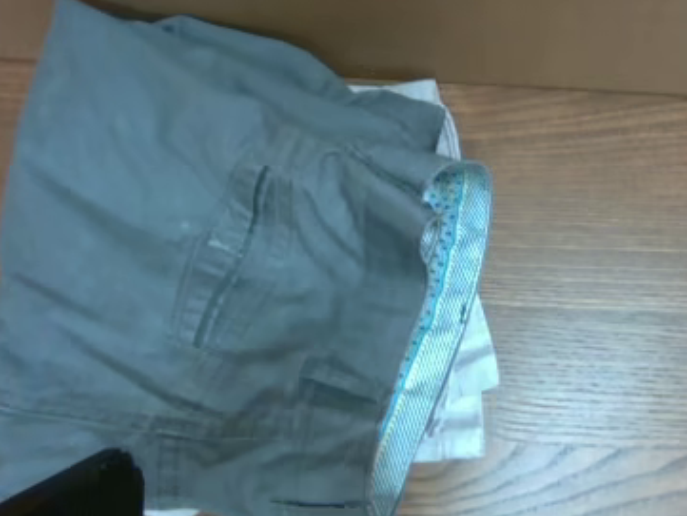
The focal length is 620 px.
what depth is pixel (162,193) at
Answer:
36.7 centimetres
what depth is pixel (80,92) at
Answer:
37.0 centimetres
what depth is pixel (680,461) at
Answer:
36.6 centimetres
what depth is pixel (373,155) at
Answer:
33.1 centimetres
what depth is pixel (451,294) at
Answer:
34.5 centimetres
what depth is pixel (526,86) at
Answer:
44.3 centimetres
